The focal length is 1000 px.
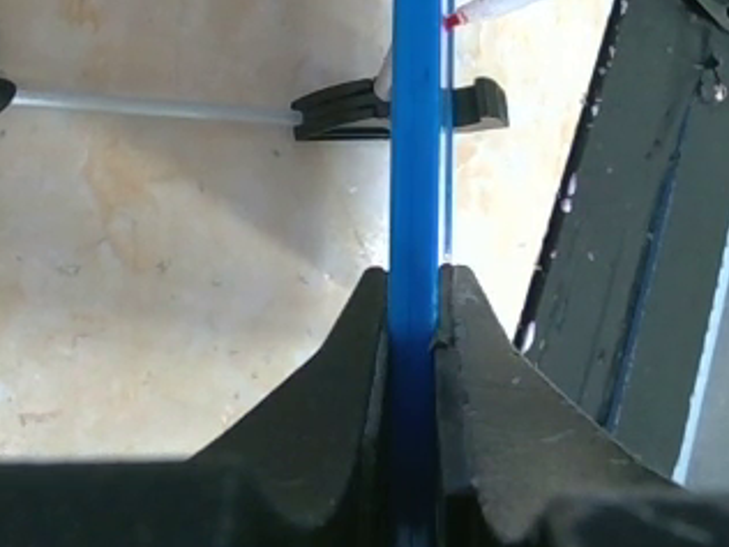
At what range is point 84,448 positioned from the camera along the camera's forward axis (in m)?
0.281

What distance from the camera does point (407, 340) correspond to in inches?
4.49

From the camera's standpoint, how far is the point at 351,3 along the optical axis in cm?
33.5

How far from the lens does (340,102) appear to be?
0.325 meters

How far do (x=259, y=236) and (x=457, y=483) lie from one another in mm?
243

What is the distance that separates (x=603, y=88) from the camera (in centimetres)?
42.5

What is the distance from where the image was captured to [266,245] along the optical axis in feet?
1.038

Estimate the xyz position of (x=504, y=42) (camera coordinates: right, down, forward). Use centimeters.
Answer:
(5.5, -9.1, 38.5)

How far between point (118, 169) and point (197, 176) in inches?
1.00

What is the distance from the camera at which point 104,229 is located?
0.281m

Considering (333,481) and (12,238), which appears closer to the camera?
(333,481)

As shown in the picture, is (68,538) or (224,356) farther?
(224,356)

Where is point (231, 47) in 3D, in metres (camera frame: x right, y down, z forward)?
(-0.041, -0.070, 0.305)

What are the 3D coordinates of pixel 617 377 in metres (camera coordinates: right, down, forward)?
(0.110, 0.044, 0.436)

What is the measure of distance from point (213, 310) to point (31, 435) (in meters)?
0.062

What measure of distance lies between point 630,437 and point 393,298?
0.344m

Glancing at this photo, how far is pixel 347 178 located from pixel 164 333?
83 millimetres

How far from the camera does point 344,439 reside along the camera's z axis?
8.6cm

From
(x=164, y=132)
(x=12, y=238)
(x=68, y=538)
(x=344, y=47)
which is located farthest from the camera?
(x=344, y=47)

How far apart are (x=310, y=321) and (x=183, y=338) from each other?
4.7 cm

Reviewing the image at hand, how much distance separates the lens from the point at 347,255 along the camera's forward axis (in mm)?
338

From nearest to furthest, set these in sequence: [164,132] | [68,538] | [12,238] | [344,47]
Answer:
[68,538], [12,238], [164,132], [344,47]

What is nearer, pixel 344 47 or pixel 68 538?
pixel 68 538
